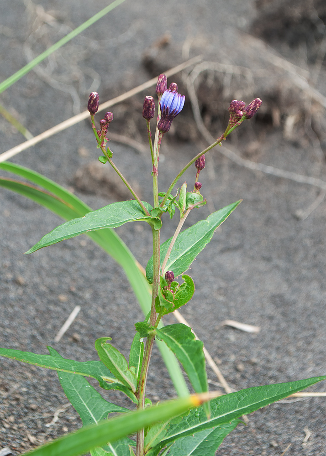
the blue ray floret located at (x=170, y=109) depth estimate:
24.9 cm
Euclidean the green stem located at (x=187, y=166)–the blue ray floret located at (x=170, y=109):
2.7 cm
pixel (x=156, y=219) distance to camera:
25.1 cm
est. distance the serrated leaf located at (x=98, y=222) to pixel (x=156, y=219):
2.6 cm
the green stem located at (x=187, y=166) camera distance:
24.5 cm
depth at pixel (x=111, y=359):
25.5 cm
